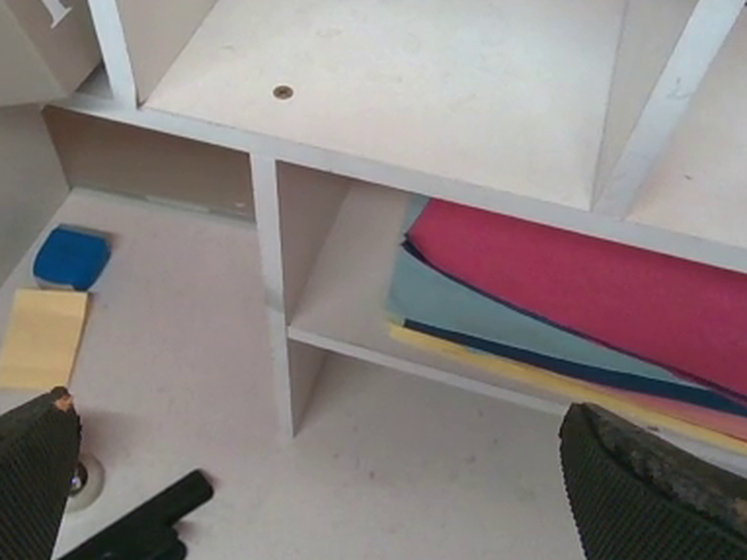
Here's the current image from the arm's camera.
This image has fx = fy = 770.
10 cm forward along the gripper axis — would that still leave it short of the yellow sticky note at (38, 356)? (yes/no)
yes

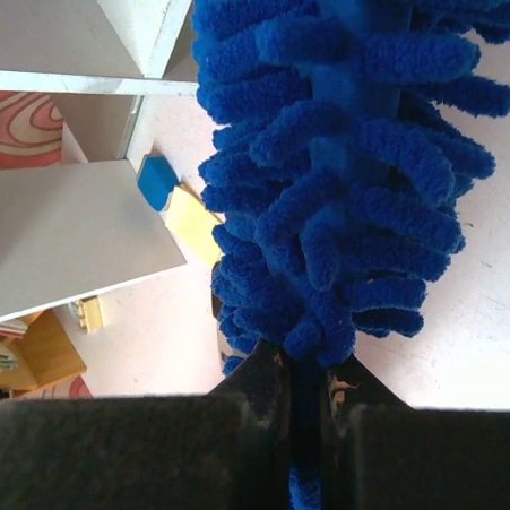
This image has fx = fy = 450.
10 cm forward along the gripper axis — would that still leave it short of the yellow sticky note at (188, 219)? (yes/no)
yes

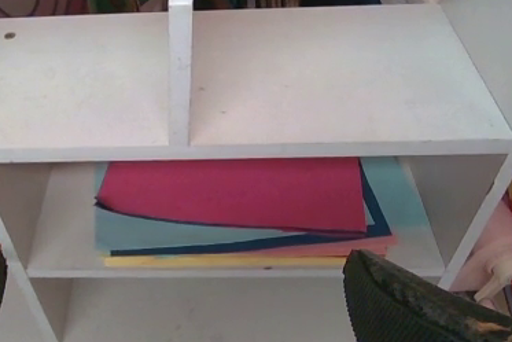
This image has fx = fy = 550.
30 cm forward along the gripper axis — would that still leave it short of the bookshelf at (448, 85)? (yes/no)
no

